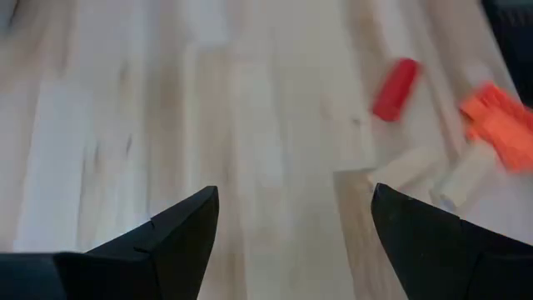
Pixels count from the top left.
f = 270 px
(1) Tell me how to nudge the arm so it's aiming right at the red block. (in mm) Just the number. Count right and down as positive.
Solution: [+111, -25]
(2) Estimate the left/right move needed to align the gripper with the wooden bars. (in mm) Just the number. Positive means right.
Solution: +125
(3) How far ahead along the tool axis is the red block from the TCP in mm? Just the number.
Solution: 166
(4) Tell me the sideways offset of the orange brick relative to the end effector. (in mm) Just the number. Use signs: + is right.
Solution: +211
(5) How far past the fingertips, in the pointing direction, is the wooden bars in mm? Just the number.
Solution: 145
